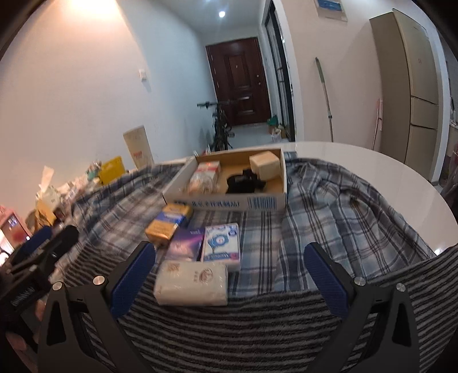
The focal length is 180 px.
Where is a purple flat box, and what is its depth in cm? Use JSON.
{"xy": [185, 243], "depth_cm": 24.5}
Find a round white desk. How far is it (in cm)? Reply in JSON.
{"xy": [372, 163], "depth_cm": 36.9}
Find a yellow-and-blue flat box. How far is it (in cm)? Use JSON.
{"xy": [169, 224], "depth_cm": 28.3}
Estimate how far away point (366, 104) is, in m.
1.156
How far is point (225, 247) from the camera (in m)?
0.223
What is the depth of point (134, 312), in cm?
14.3
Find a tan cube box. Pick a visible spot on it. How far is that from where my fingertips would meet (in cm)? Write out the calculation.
Where the fingertips would meet: pixel (229, 240), depth ≈ 12.9 cm
Tan cube box: pixel (264, 163), depth ≈ 35.7 cm
Forward = object depth − fingertip depth = 35.7 − 12.9 = 22.8 cm
Right of the fingertips ≈ 7.4 cm
Down from the fingertips ≈ -9.4 cm
Straight-line distance = √(forward² + right² + down²) = √(22.8² + 7.4² + (-9.4)²) = 25.7 cm
